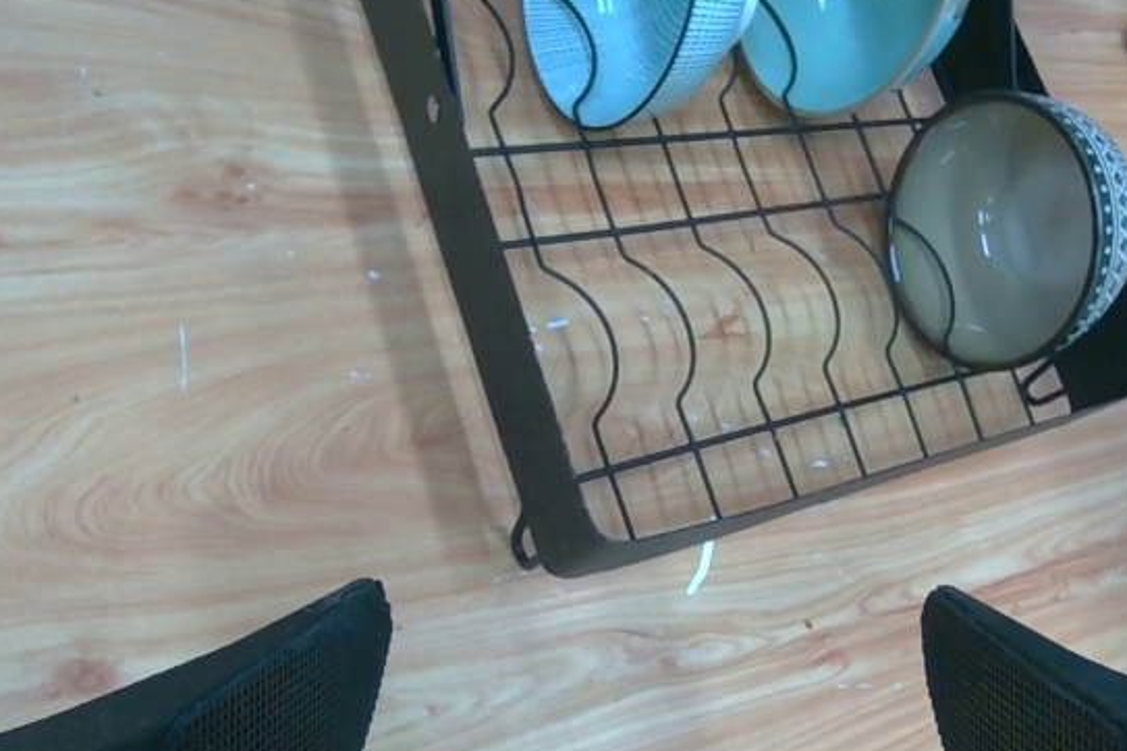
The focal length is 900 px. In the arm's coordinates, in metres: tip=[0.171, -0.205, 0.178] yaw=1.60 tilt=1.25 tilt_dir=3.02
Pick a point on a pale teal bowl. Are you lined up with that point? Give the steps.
Pale teal bowl: pixel (837, 38)
Spot straight below the gripper: (442, 704)
Offset right in the picture ~ 0.137 m
Offset up in the picture ~ 0.298 m
Picture right, in the arm's axes = (cos(yaw), sin(yaw)) = (cos(1.60), sin(1.60)) = (-0.029, 1.000)
Picture up, in the arm's axes = (-sin(yaw), cos(yaw)) = (-1.000, -0.029)
Move = offset right * picture right + offset up * picture up = 0.137 * (-0.029, 1.000) + 0.298 * (-1.000, -0.029) = (-0.302, 0.128) m
New position = tip + move = (0.171, -0.205) + (-0.302, 0.128) = (-0.131, -0.077) m
Distance to move = sqrt((-0.302)**2 + 0.128**2) = 0.328 m
Lined up (within 0.02 m)? 0.328 >= 0.02, so no
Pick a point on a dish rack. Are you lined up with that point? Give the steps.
Dish rack: pixel (715, 380)
Spot straight below the gripper: (442, 704)
Offset right in the picture ~ 0.098 m
Offset up in the picture ~ 0.137 m
Picture right, in the arm's axes = (cos(yaw), sin(yaw)) = (cos(1.60), sin(1.60)) = (-0.029, 1.000)
Picture up, in the arm's axes = (-sin(yaw), cos(yaw)) = (-1.000, -0.029)
Move = offset right * picture right + offset up * picture up = 0.098 * (-0.029, 1.000) + 0.137 * (-1.000, -0.029) = (-0.140, 0.094) m
New position = tip + move = (0.171, -0.205) + (-0.140, 0.094) = (0.031, -0.111) m
Distance to move = sqrt((-0.140)**2 + 0.094**2) = 0.169 m
Lined up (within 0.02 m)? 0.169 >= 0.02, so no
